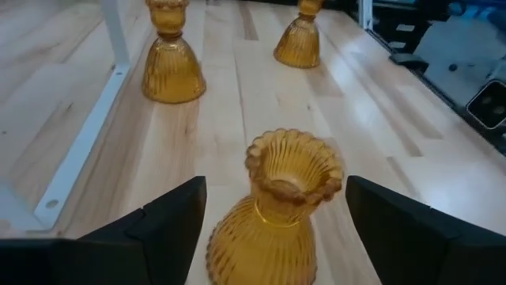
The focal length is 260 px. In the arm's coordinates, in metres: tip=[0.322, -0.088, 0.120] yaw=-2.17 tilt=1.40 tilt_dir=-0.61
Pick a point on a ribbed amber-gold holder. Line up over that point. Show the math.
Ribbed amber-gold holder: pixel (261, 246)
Going straight down, the gripper lands at: (271, 229)
Gap right in the image ≈ -0.003 m
Gap up in the image ≈ 0.001 m
Image right, in the arm's axes = (cos(yaw), sin(yaw)) = (cos(-2.17), sin(-2.17)) = (-0.564, -0.826)
Image up, in the arm's axes = (-sin(yaw), cos(yaw)) = (0.826, -0.564)
Move = gap right · image right + gap up · image up = -0.003 · (-0.564, -0.826) + 0.001 · (0.826, -0.564) = (0.003, 0.002) m
New position = tip + move = (0.322, -0.088) + (0.003, 0.002) = (0.325, -0.086) m
Distance to move = √(0.003² + 0.002²) = 0.004 m
Already lined up (within 0.02 m)? 0.004 < 0.02, so yes
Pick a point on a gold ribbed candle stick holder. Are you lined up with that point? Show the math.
Gold ribbed candle stick holder: pixel (297, 48)
Going straight down, the gripper lands at: (271, 229)
Gap right in the image ≈ 0.047 m
Gap up in the image ≈ 0.293 m
Image right, in the arm's axes = (cos(yaw), sin(yaw)) = (cos(-2.17), sin(-2.17)) = (-0.564, -0.826)
Image up, in the arm's axes = (-sin(yaw), cos(yaw)) = (0.826, -0.564)
Move = gap right · image right + gap up · image up = 0.047 · (-0.564, -0.826) + 0.293 · (0.826, -0.564) = (0.216, -0.204) m
New position = tip + move = (0.322, -0.088) + (0.216, -0.204) = (0.538, -0.292) m
Distance to move = √(0.216² + (-0.204)²) = 0.297 m
Lined up (within 0.02 m)? 0.297 ≥ 0.02, so no
